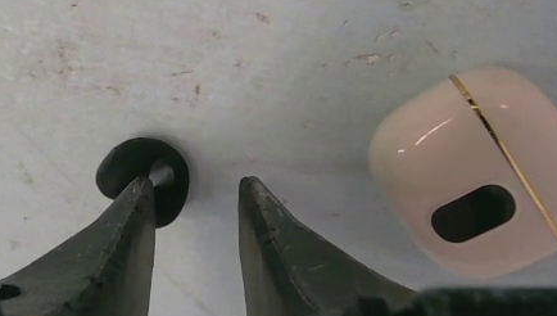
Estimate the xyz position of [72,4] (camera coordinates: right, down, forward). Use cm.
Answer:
(-5.3, -4.0, 13.4)

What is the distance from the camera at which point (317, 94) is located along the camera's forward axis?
149 millimetres

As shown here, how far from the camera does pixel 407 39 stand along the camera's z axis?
143mm

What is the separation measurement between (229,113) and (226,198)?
27mm

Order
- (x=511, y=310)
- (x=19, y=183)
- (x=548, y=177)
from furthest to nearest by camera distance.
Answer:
(x=19, y=183)
(x=548, y=177)
(x=511, y=310)

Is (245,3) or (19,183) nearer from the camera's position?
(245,3)

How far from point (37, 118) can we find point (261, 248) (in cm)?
8.6

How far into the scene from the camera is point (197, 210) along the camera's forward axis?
0.165 meters

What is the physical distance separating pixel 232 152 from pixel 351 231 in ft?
0.142

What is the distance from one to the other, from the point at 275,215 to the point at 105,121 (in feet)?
0.209

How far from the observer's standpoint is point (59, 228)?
6.55 inches

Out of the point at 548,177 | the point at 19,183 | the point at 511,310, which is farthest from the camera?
the point at 19,183

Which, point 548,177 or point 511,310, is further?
point 548,177

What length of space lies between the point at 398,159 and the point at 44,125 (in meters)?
0.096

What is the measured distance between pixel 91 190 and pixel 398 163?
0.087 meters

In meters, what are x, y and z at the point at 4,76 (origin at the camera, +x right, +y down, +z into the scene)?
(-0.076, -0.022, 0.142)

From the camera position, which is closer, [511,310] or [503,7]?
[511,310]

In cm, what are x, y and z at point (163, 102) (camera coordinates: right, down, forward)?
(-3.2, -1.5, 14.8)

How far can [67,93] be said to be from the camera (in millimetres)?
146

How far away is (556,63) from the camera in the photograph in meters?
0.148

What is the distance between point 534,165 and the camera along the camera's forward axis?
13.5cm

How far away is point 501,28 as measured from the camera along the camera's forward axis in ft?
0.469

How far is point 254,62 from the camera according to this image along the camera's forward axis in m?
0.144
